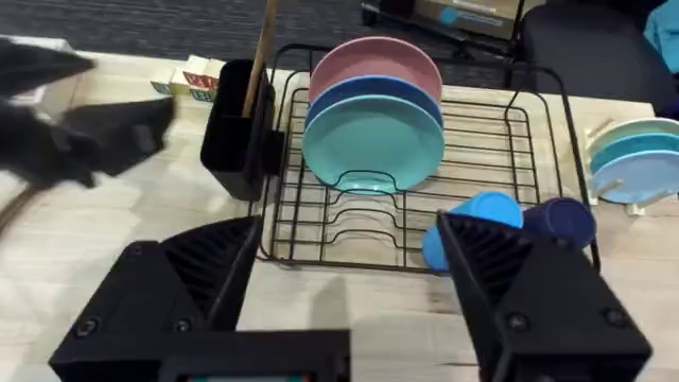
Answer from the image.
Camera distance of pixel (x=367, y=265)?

Around 0.427 m

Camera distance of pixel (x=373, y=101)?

Around 0.437 m

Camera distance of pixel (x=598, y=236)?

Around 0.548 m

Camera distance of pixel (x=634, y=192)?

Around 0.534 m

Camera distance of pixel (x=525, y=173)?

Around 0.576 m

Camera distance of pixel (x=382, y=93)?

Around 0.443 m

